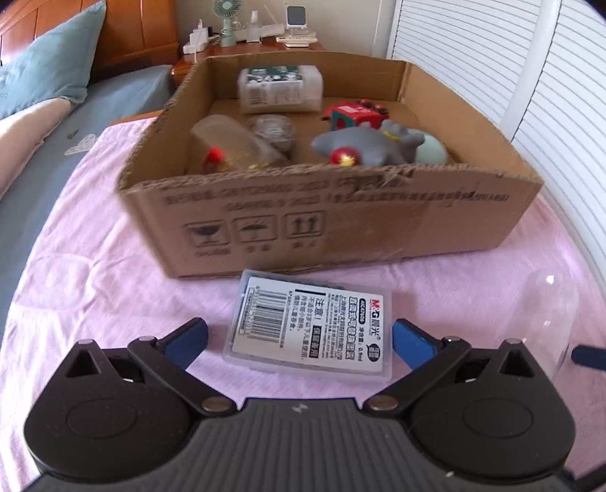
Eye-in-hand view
closest between the grey rubber animal toy at 363,147 and the surface at 347,113: grey rubber animal toy at 363,147
closest between the surface at 402,362 and the pink bedspread at 76,273: surface at 402,362
closest between the surface at 378,195 and the surface at 264,58: surface at 378,195
closest between the surface at 500,183 and the surface at 476,394: surface at 476,394
